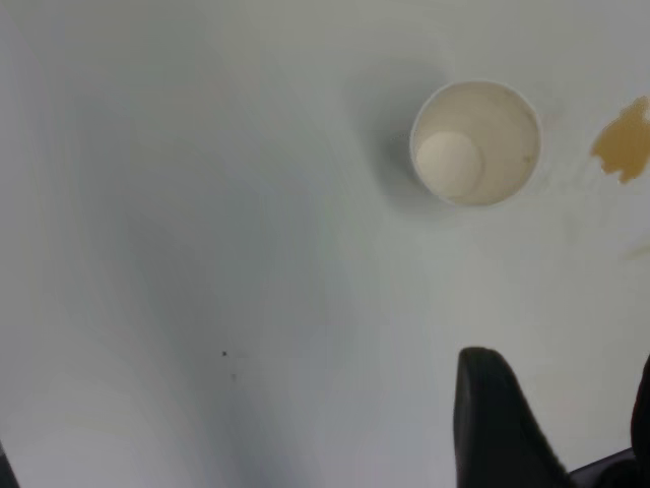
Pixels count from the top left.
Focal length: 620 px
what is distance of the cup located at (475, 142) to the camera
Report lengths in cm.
approximately 54.2 cm

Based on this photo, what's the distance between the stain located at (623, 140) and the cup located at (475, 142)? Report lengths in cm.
approximately 12.5 cm

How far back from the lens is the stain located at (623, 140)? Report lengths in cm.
approximately 53.9 cm

